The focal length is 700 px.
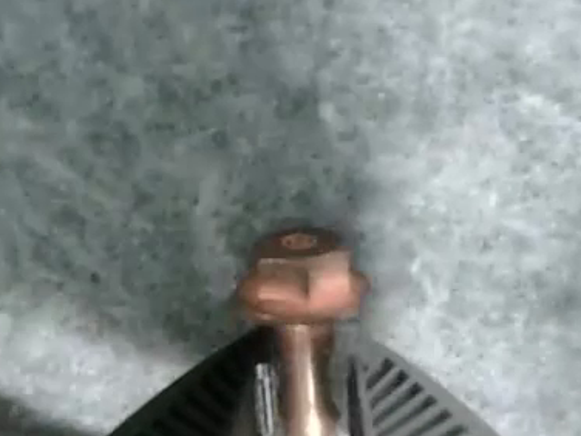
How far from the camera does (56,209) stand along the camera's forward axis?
0.347 feet

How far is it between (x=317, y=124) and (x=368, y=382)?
4.0 cm

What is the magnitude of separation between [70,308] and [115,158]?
0.99 inches

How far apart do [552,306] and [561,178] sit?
23mm

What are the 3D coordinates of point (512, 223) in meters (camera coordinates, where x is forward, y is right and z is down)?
(0.114, 0.037, 0.001)

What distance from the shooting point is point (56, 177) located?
105 millimetres

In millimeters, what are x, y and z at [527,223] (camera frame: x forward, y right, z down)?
(114, 39, 1)

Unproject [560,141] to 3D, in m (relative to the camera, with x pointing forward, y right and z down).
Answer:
(0.111, 0.043, -0.012)

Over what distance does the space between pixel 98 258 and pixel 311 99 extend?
0.134 feet

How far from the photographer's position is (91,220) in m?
0.107

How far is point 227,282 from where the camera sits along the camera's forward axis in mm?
112

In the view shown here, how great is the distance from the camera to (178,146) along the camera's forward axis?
10.5 centimetres

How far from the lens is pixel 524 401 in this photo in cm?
12.4

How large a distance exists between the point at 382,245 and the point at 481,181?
1.9 cm

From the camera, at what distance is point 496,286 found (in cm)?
11.7

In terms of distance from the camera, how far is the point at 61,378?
0.370 ft

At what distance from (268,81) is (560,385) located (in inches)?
2.95

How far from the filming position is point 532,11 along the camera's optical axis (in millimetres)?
106
